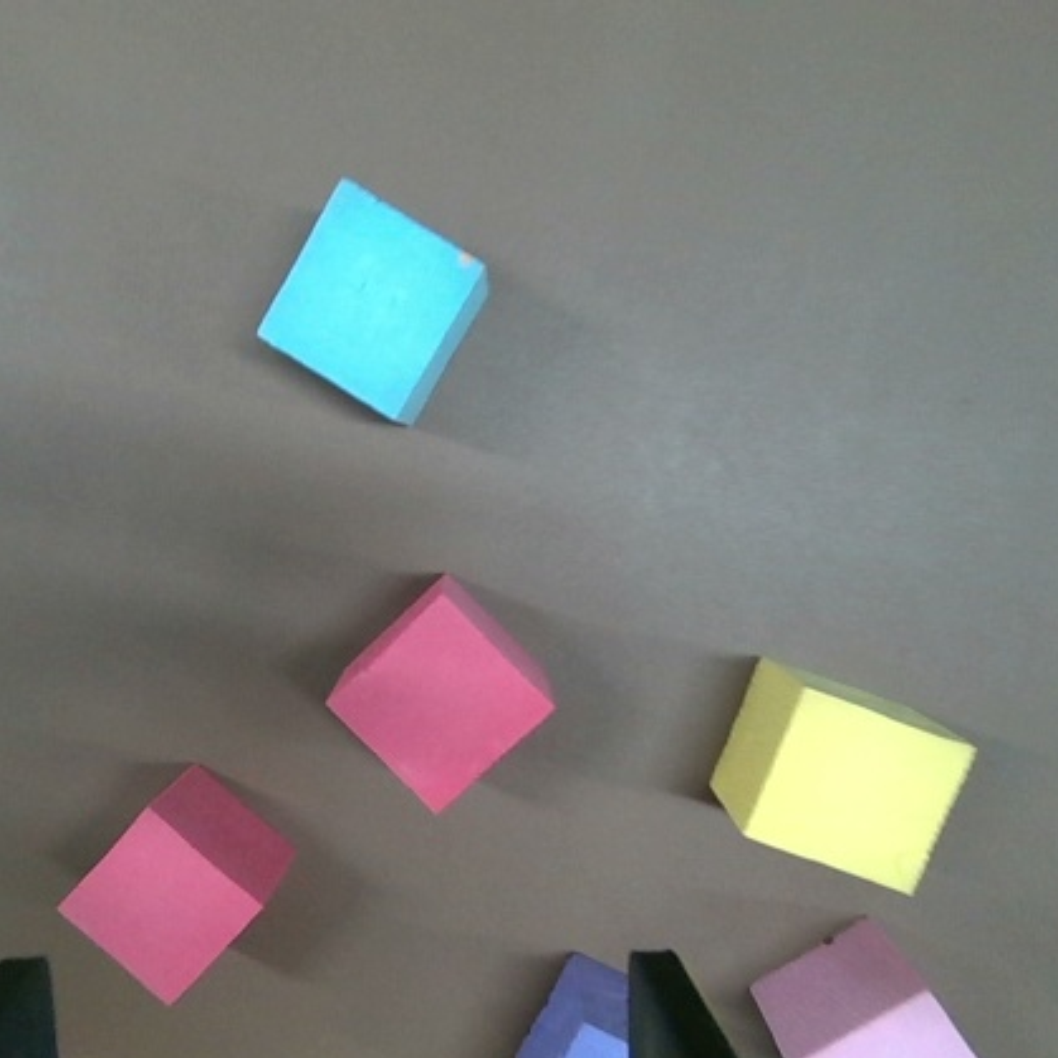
Looking at the picture, what's the actual width of the pink block located at (195, 864), in centimetres? Digits only.
Answer:
7.8
How far away does the pink block located at (195, 864) sit from the point where this was shot, in centimetres? Digits only.
Answer:
37.1
how far apart the pink block located at (195, 864) and the yellow block located at (837, 776)
In centimetres, please. Digits only.
Answer:
23.7
